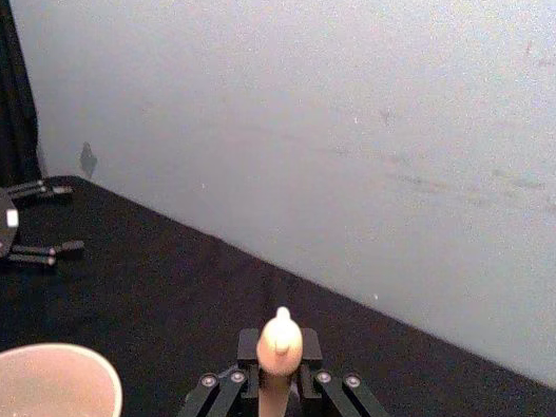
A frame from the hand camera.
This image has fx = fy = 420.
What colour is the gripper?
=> The gripper is black.
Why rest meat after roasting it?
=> Resting lets the juices settle back through the meat, so less is lost when it is cut.
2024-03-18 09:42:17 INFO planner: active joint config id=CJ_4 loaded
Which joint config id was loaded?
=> The joint config id loaded was CJ_4.
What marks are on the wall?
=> Faint dark smudges and scuffs
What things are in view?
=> A pale rounded object held in a black gripper, part of a light pinkish container, a black cloth-like surface, a grey wall and some black mechanical parts at the left.
Which one is farther, camera-wise: the spot at pixel x=25, y=382 or the spot at pixel x=478, y=127? Tell me briefly.
=> It would be the spot at pixel x=478, y=127.
Tell me if the point seen at x=281, y=349 is farther away than the spot at pixel x=537, y=219.
=> no
